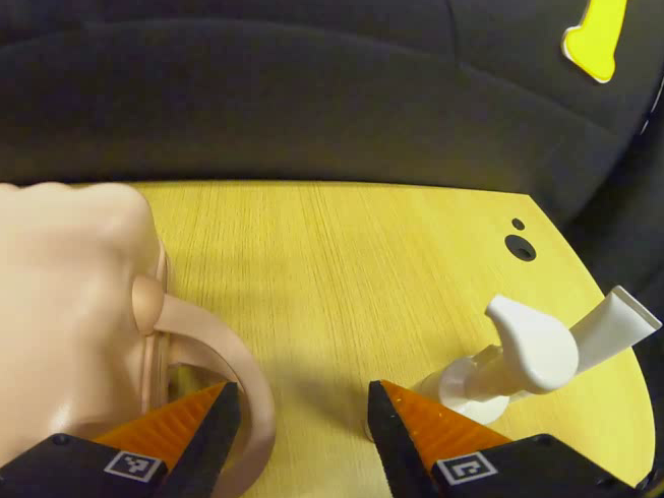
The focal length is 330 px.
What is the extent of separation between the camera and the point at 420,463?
77 millimetres

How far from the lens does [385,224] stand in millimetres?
416

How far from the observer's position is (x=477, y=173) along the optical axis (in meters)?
0.45

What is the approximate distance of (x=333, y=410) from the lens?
9.49 inches

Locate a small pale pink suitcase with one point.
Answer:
[3, 314]

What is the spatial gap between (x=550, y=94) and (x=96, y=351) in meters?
0.51

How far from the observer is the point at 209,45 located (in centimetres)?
21.0

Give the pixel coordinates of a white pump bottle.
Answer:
(517,356)

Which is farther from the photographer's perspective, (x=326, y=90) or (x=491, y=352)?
(x=326, y=90)

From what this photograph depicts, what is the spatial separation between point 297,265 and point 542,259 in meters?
0.36

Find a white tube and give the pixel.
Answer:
(612, 324)

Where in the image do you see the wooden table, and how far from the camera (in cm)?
(308, 273), 34.2 cm

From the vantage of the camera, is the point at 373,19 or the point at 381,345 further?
the point at 381,345

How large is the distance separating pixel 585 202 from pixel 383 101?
56.6 cm

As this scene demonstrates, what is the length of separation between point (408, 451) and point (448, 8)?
34.9cm

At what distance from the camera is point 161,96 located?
247 mm

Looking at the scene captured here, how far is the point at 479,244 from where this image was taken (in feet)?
1.37

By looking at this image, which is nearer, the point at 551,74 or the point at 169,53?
the point at 169,53

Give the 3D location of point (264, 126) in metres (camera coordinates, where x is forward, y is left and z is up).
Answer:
(0.317, 0.069, 0.145)

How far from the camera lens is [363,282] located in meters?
0.34

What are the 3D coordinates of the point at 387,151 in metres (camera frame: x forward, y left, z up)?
(0.386, -0.070, 0.135)
